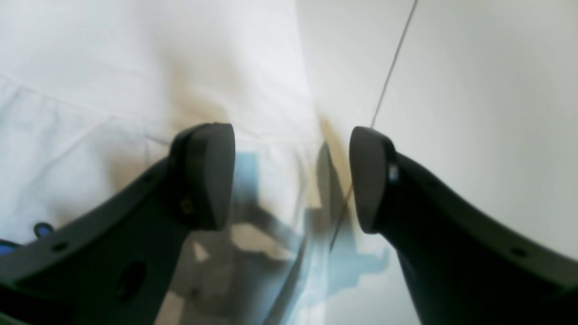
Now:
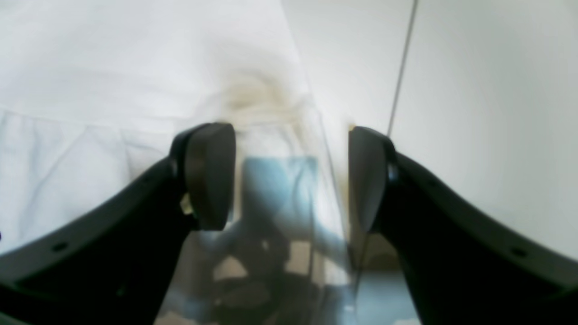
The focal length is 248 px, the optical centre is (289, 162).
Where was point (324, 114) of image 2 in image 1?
[311, 140]
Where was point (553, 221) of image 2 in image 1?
hidden
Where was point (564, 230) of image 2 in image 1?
hidden
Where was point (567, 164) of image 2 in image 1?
[468, 195]
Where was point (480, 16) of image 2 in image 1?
[425, 85]
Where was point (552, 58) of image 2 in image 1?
[467, 122]
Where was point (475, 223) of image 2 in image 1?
on the gripper
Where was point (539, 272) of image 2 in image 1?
on the gripper
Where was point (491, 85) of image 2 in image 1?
[427, 134]
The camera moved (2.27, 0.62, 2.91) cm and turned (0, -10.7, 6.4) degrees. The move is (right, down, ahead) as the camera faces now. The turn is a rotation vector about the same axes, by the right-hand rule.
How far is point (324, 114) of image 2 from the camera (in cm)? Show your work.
Match in image 1: (311, 140)
Lens distortion: small
Without the rotation = (311, 140) rotated by (0, 10.7, -6.4) degrees = (356, 134)
Parallax in x = 356 - 324 = 32 px
Pixels from centre = 356 - 289 = 67 px
Depth = (focal length * move right - pixels from centre * move ahead) / parallax = (248 * 2.27 - 67 * 2.91) / 32 = (562.96 - 194.97) / 32 = 367.99 / 32 = 11.5 cm
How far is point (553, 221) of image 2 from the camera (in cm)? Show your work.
Match in image 1: hidden, so can't triangulate
Depth by eye ≈ 11.6 cm
